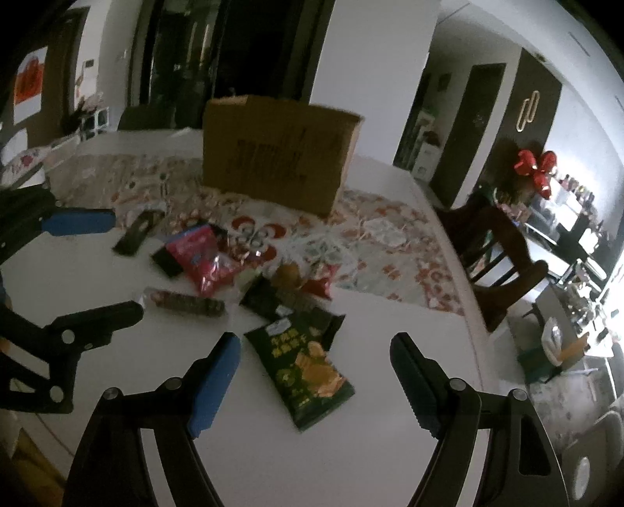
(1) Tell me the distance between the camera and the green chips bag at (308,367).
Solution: 17.0cm
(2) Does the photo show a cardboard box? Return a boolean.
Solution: True
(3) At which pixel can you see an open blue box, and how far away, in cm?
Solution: I can't tell, because I don't see any open blue box.
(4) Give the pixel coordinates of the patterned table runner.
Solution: (390,234)
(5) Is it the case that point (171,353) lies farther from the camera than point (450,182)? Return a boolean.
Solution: False
